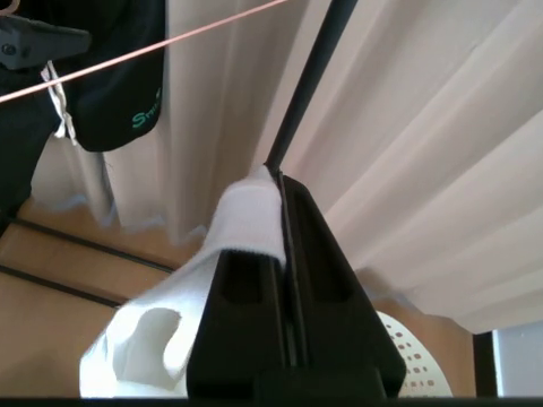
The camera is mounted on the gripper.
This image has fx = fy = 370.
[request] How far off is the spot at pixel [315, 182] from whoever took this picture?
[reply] 899 mm
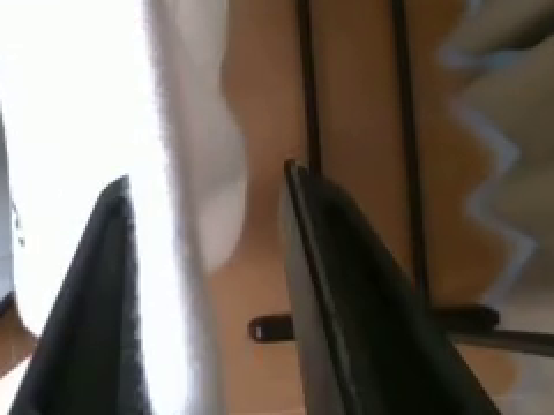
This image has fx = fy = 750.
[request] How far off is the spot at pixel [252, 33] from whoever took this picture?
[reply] 1296 mm
